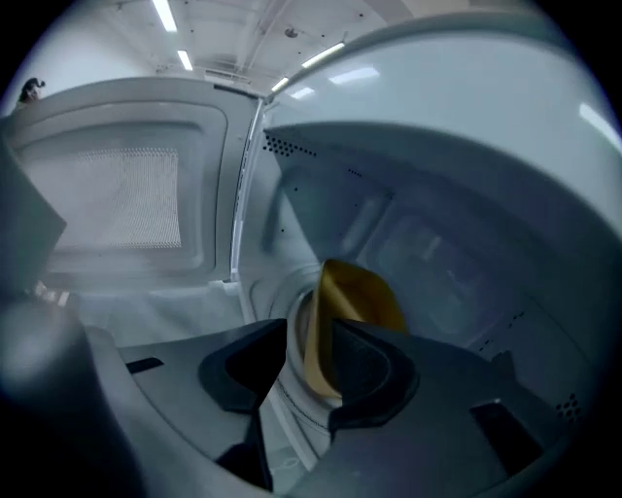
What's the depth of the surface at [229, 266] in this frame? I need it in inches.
7.8 in
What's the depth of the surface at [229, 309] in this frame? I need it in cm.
18.1 cm
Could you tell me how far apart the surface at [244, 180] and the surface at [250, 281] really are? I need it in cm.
13.8 cm
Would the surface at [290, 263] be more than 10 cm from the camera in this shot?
yes
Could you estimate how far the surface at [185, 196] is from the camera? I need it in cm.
12.2 cm
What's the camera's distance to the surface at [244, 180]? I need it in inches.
5.5 in
